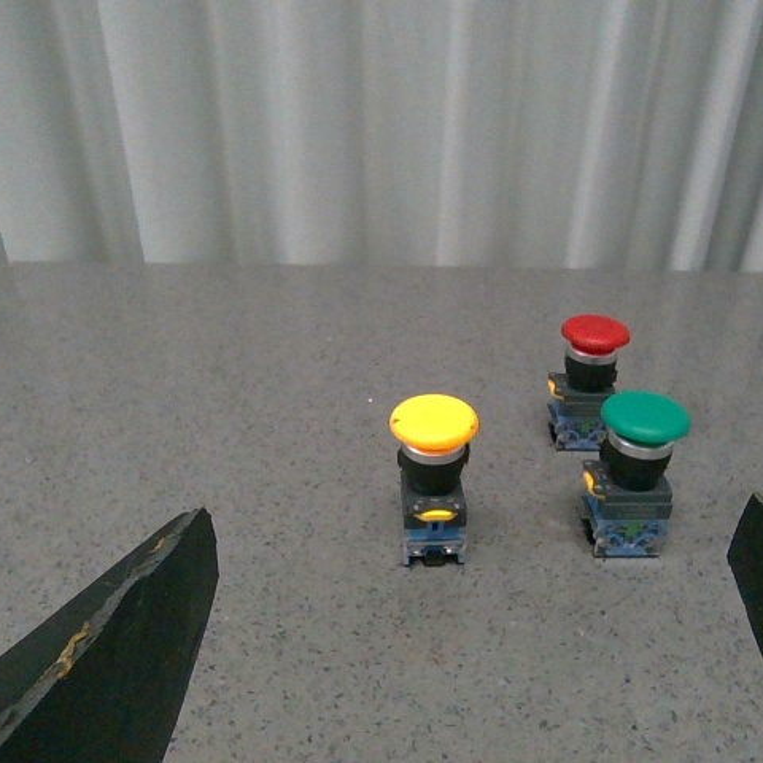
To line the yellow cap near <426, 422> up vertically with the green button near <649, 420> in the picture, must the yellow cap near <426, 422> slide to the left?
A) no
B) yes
A
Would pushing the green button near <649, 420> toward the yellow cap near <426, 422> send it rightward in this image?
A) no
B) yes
A
